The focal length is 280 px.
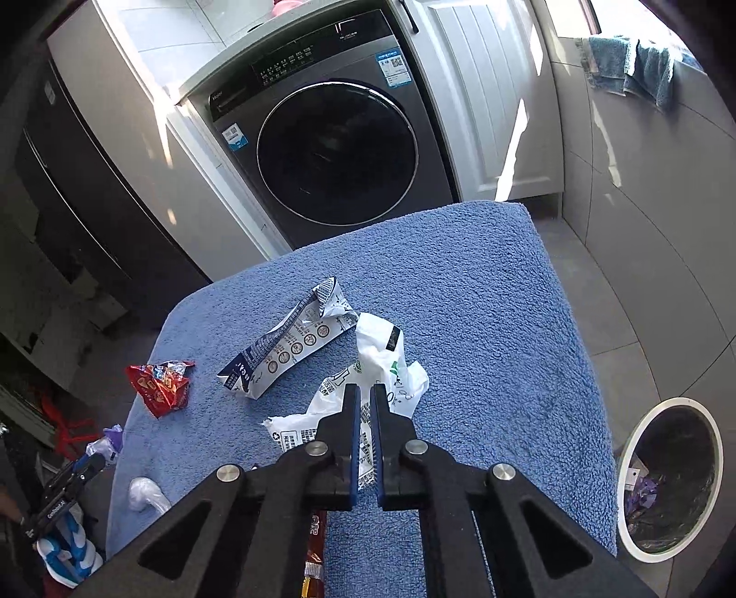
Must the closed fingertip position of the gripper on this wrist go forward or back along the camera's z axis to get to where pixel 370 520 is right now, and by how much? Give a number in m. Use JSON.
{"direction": "forward", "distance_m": 0.020}

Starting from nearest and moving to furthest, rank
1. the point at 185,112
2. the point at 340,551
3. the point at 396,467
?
the point at 396,467, the point at 340,551, the point at 185,112

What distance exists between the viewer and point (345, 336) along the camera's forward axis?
0.829 ft

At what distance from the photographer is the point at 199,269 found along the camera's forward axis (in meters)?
1.095

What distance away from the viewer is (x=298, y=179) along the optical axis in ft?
2.583

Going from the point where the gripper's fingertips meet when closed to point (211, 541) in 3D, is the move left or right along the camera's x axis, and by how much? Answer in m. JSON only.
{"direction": "left", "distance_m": 0.032}

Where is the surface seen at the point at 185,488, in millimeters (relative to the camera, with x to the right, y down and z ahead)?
(-186, 176, 214)

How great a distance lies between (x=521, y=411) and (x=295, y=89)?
837 millimetres

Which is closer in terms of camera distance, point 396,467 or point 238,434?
point 396,467

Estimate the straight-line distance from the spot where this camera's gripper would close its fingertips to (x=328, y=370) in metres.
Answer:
0.113

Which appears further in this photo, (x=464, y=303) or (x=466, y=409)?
(x=464, y=303)

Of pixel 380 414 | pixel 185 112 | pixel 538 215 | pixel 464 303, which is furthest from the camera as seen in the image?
pixel 538 215

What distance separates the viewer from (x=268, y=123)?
63.3 centimetres

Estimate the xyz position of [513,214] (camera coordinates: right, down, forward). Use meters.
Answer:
(0.162, -0.115, 0.260)

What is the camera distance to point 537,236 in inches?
9.55

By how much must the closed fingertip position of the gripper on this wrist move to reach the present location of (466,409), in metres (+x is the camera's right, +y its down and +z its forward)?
(0.067, 0.022, 0.043)

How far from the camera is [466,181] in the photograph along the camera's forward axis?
0.797 m

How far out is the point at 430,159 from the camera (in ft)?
2.371

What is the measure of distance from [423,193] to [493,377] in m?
0.769

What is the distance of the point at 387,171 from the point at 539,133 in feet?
1.709

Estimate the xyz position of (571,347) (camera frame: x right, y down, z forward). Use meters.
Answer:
(0.147, 0.019, 0.160)

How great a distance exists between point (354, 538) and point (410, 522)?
0.128 ft

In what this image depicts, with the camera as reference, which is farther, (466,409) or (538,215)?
(538,215)

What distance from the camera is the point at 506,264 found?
22.4 cm

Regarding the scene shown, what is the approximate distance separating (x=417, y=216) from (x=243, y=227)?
76.6 centimetres

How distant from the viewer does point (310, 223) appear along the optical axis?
0.921m

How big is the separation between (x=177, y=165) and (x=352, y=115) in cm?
57.1
